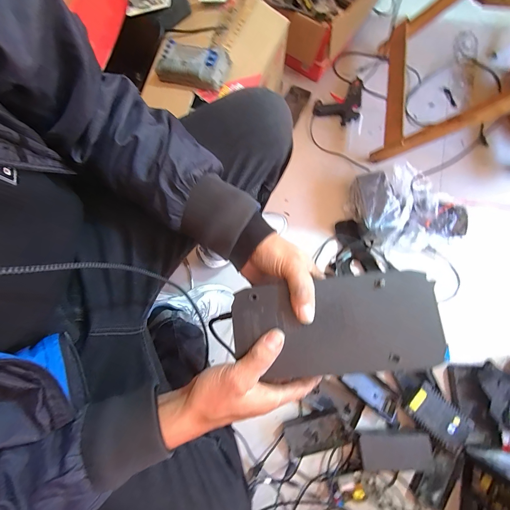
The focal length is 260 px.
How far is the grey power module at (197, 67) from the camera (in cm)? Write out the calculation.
Edges: (158, 59), (229, 72)
Real span ≈ 16.4 cm
Apparent span = √((229 - 158)² + (72 - 59)²) = 72 px
Depth = focal length × real span / apparent span = 260 × 16.4 / 72 = 59.2 cm
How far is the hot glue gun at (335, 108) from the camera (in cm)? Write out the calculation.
Edges: (313, 115), (363, 85)
Real span ≈ 21.0 cm
Apparent span = √((363 - 313)² + (115 - 85)²) = 58 px
Depth = focal length × real span / apparent span = 260 × 21.0 / 58 = 94.1 cm
